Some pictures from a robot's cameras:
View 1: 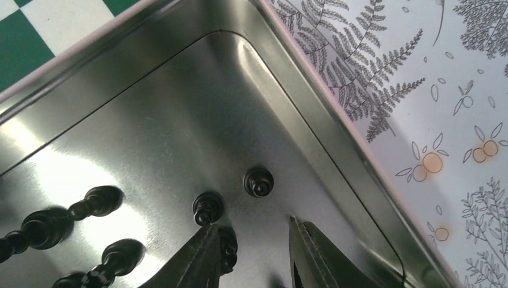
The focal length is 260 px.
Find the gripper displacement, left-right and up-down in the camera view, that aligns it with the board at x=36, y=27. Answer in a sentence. Jog 11.8 centimetres to the left and 7.0 centimetres up.
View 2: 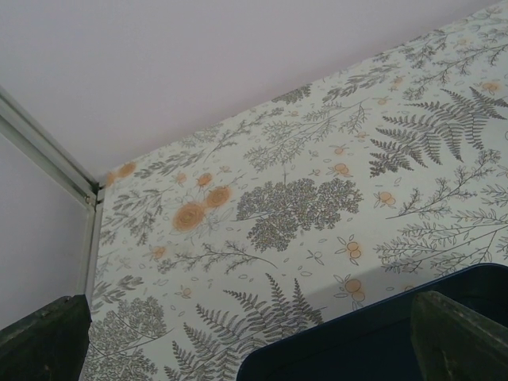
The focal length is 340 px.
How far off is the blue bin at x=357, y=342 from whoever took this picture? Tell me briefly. About 25.0 centimetres.
